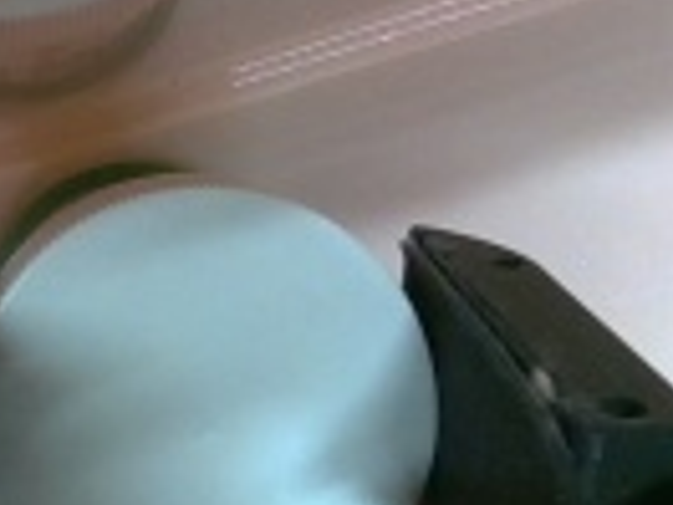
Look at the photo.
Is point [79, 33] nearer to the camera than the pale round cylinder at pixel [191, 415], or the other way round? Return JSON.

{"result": "pale round cylinder at pixel [191, 415]"}

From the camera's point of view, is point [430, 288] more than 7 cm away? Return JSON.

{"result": true}

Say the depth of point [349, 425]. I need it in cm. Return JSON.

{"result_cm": 9.5}

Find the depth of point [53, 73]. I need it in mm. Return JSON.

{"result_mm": 136}

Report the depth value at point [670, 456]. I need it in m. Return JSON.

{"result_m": 0.080}

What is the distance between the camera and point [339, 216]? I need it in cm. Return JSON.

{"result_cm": 15.0}

